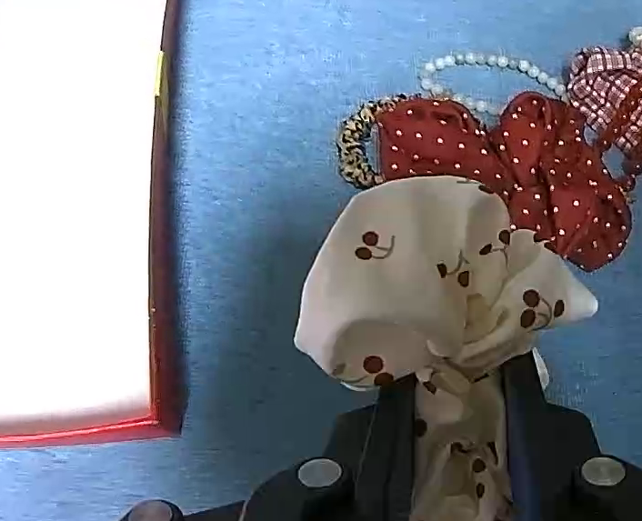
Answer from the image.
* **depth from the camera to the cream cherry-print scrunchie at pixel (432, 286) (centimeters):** 10
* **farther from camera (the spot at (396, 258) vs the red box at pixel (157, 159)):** red box at pixel (157, 159)
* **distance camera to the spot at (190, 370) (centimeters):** 19
